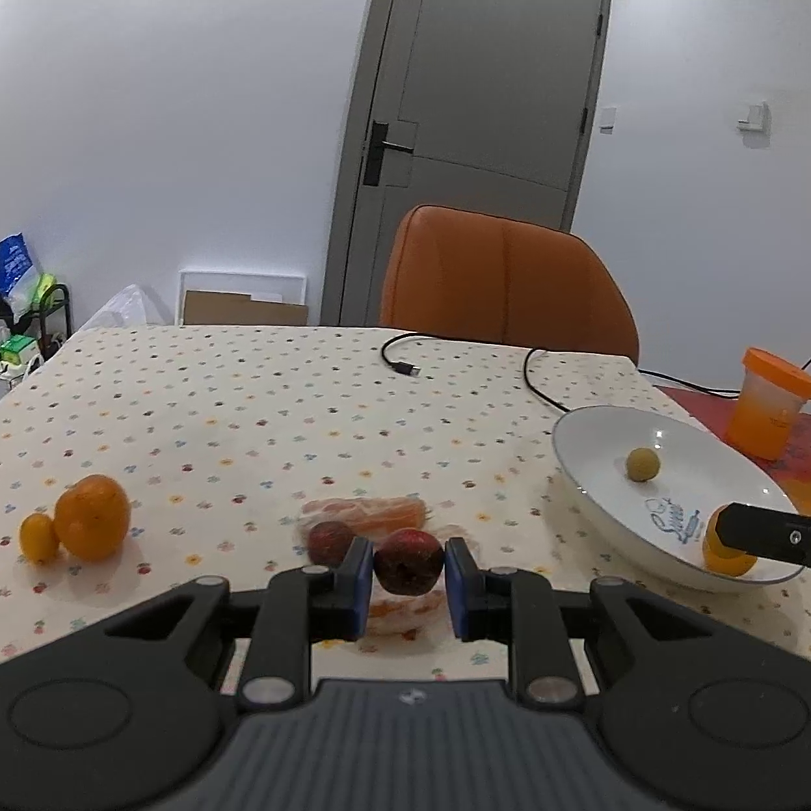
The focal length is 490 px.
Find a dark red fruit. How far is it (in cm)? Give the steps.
Position in the image: (410, 558)
Opposite edges: (409, 529), (409, 595)
Size in the image = 595 − 529 = 66 px
Real size ≈ 2.0 cm
Depth = focal length × real size ÷ size in the image = 490 × 2.0 ÷ 66 = 14.8 cm
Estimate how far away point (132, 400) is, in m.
0.335
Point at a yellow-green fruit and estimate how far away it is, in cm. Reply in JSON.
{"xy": [642, 462], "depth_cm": 33.3}
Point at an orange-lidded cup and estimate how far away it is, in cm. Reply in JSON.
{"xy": [775, 389], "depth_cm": 42.0}
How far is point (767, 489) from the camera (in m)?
0.310
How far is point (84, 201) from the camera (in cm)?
128.6
